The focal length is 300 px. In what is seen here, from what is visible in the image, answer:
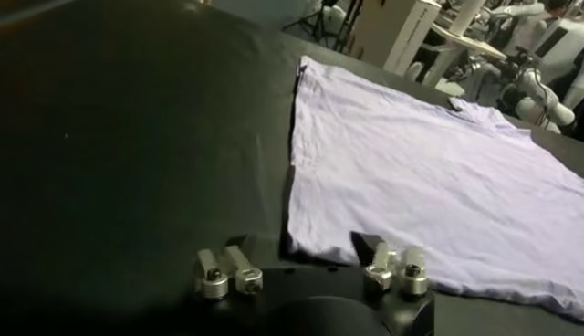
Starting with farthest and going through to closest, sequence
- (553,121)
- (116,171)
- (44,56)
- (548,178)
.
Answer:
1. (553,121)
2. (548,178)
3. (44,56)
4. (116,171)

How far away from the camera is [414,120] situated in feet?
1.59

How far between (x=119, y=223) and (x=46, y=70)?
208 millimetres

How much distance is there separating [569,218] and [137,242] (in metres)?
0.54

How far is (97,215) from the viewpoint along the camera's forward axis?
8.13 inches

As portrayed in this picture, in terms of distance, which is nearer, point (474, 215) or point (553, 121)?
point (474, 215)

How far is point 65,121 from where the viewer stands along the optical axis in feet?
0.85

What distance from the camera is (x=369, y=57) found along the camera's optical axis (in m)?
1.55

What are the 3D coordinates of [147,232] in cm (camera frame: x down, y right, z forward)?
(4.4, -10.2, 20.9)

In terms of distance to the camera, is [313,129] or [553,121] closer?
[313,129]

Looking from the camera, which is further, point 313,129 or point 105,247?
point 313,129

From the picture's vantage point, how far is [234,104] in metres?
0.36

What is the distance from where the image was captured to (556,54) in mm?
1691

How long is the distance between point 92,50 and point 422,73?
247.6 cm

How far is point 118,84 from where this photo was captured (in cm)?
31.9

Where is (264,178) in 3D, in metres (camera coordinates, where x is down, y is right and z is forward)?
(0.009, -0.027, 0.287)

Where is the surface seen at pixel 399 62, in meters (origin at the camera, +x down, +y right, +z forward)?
(-0.473, 0.475, 1.328)

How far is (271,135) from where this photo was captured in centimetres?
34.1

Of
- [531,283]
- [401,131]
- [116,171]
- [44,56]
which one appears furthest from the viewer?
[401,131]

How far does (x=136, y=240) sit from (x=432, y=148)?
1.298 feet

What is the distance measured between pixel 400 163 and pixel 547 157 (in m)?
0.41

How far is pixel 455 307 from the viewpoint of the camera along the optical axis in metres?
0.24

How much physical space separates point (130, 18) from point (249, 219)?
388 mm
